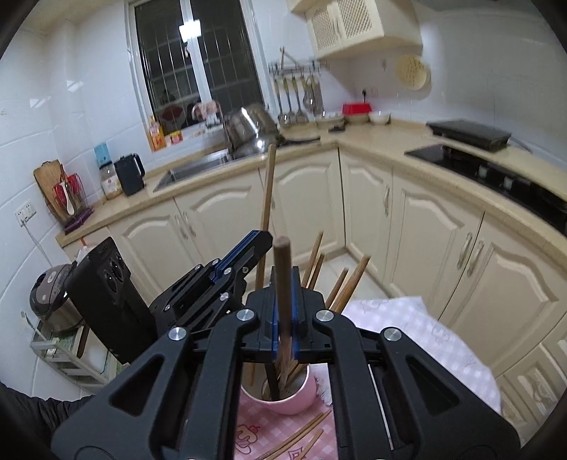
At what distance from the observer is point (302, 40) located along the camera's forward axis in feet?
4.07

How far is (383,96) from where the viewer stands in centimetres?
127.9

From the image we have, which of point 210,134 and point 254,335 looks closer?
point 254,335

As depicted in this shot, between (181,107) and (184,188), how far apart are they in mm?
807

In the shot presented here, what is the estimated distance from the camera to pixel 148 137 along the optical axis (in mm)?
1243

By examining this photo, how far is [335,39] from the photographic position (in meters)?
1.02

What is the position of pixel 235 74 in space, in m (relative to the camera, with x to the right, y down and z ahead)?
(-0.361, -1.050, 1.318)

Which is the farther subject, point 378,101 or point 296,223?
point 378,101

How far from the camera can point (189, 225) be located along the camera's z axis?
40.14 inches

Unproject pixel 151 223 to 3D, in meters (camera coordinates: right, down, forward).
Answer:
(-0.667, 0.029, 0.949)

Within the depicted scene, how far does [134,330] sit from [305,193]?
1.10m

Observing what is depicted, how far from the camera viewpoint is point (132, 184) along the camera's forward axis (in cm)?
104.5

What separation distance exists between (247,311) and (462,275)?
2.504 ft

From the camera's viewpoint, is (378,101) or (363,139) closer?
(363,139)

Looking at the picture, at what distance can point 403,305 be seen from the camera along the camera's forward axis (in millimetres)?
326

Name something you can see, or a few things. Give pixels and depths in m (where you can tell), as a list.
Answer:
- darker brown chopstick [282,280]: 0.078 m
- pink checked tablecloth [418,340]
- pink cup [284,402]: 0.159 m

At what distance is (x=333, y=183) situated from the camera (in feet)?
3.89

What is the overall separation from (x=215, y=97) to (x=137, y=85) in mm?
614
